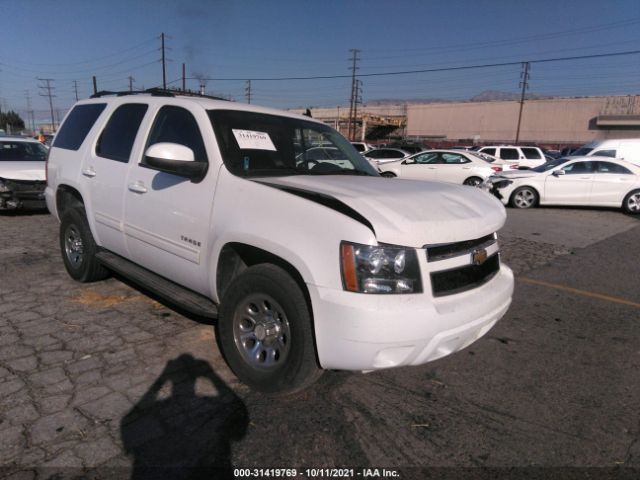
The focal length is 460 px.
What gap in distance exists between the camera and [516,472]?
2.37 meters

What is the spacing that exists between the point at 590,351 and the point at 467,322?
1.87 m

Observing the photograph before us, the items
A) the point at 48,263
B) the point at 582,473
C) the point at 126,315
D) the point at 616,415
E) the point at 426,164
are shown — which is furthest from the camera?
the point at 426,164

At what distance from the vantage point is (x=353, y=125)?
200 feet

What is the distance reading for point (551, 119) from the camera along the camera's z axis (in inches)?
2584

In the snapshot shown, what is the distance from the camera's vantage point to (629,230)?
401 inches

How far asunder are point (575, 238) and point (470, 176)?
736 centimetres

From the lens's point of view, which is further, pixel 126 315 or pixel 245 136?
pixel 126 315

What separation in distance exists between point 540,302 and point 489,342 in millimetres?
1475

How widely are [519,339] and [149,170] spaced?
3.43m

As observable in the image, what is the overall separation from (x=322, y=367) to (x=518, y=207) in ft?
41.0

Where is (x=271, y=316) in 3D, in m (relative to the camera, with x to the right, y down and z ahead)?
(-0.30, 0.47, 2.86)

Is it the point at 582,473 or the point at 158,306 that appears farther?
the point at 158,306

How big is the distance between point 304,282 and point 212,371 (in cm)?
114

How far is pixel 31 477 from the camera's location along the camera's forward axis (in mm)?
2188

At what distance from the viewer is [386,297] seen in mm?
2428

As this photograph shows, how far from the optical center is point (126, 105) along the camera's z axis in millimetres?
4363

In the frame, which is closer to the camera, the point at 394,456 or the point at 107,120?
the point at 394,456

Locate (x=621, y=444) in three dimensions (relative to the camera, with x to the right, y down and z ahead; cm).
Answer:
(170, 116, 262)

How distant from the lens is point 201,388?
3018 mm

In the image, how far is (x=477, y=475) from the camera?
234cm

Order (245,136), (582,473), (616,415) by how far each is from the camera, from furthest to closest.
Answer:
(245,136), (616,415), (582,473)

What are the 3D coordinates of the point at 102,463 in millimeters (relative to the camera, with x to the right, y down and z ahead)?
(-1082, 1112, 2303)
